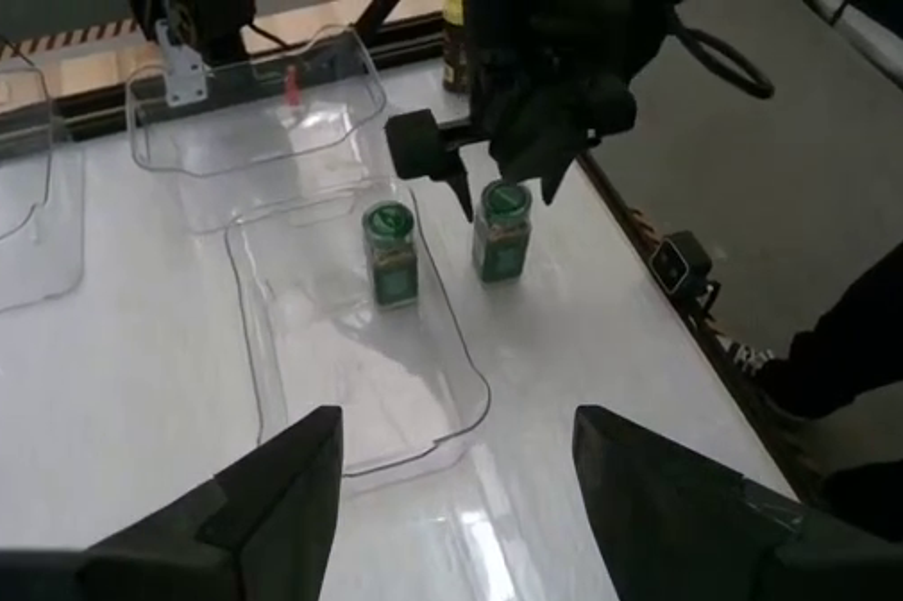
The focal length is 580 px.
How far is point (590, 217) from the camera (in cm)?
63.1
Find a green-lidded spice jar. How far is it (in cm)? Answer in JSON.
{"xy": [388, 217], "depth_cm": 49.6}
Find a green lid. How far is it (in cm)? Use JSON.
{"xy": [503, 195], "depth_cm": 50.7}
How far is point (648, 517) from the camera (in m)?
0.08
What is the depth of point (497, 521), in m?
0.47
